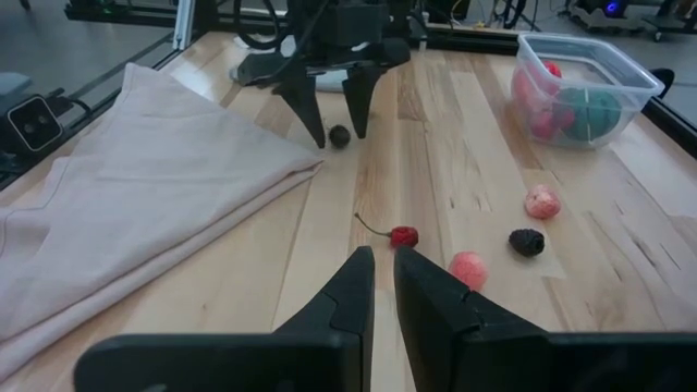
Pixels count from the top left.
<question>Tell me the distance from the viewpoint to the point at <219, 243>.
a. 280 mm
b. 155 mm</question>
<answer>a</answer>
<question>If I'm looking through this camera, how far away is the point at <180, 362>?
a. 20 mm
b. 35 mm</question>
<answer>b</answer>
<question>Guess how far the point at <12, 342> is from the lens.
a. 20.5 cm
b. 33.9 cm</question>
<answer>a</answer>
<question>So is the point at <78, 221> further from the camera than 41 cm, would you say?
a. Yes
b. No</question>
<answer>b</answer>
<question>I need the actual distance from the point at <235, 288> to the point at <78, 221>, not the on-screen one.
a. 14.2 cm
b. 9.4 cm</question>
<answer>a</answer>
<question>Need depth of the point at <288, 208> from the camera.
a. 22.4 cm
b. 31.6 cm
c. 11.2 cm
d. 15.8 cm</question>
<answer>b</answer>
